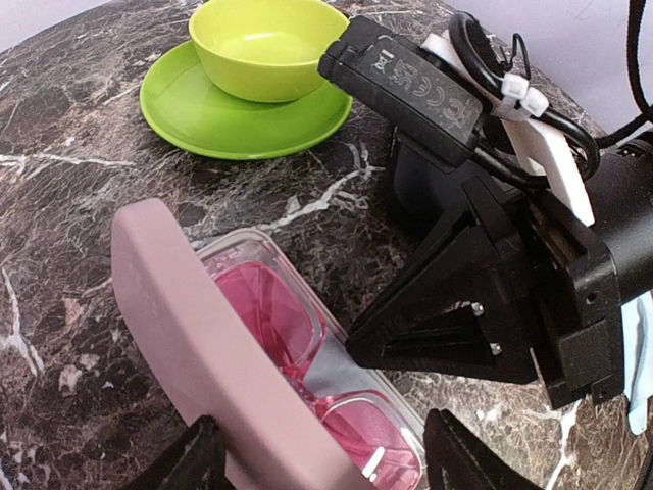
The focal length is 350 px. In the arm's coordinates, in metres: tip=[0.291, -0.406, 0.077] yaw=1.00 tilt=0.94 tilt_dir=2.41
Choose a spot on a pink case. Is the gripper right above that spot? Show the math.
Pink case: pixel (211, 368)
Where the gripper would land: (326, 432)
Gap right in the image ≈ -0.032 m
Gap up in the image ≈ 0.015 m
Image right, in the arm's axes = (cos(yaw), sin(yaw)) = (cos(1.00), sin(1.00)) = (0.540, 0.841)
Image up, in the arm's axes = (-sin(yaw), cos(yaw)) = (-0.841, 0.540)
Move = gap right × image right + gap up × image up = -0.032 × (0.540, 0.841) + 0.015 × (-0.841, 0.540) = (-0.030, -0.019) m
New position = tip + move = (0.291, -0.406) + (-0.030, -0.019) = (0.261, -0.425) m
Distance to move = √((-0.030)² + (-0.019)²) = 0.036 m
Lined up (within 0.02 m)? 0.036 ≥ 0.02, so no
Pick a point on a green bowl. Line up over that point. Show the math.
Green bowl: pixel (259, 48)
Where the gripper would land: (326, 432)
Gap right in the image ≈ -0.041 m
Gap up in the image ≈ 0.258 m
Image right, in the arm's axes = (cos(yaw), sin(yaw)) = (cos(1.00), sin(1.00)) = (0.540, 0.841)
Image up, in the arm's axes = (-sin(yaw), cos(yaw)) = (-0.841, 0.540)
Move = gap right × image right + gap up × image up = -0.041 × (0.540, 0.841) + 0.258 × (-0.841, 0.540) = (-0.239, 0.105) m
New position = tip + move = (0.291, -0.406) + (-0.239, 0.105) = (0.052, -0.301) m
Distance to move = √((-0.239)² + 0.105²) = 0.261 m
Already lined up (within 0.02 m)? 0.261 ≥ 0.02, so no
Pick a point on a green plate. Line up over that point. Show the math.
Green plate: pixel (196, 116)
Where the gripper would land: (326, 432)
Gap right in the image ≈ -0.074 m
Gap up in the image ≈ 0.183 m
Image right, in the arm's axes = (cos(yaw), sin(yaw)) = (cos(1.00), sin(1.00)) = (0.540, 0.841)
Image up, in the arm's axes = (-sin(yaw), cos(yaw)) = (-0.841, 0.540)
Move = gap right × image right + gap up × image up = -0.074 × (0.540, 0.841) + 0.183 × (-0.841, 0.540) = (-0.194, 0.037) m
New position = tip + move = (0.291, -0.406) + (-0.194, 0.037) = (0.097, -0.369) m
Distance to move = √((-0.194)² + 0.037²) = 0.197 m
Already lined up (within 0.02 m)? 0.197 ≥ 0.02, so no
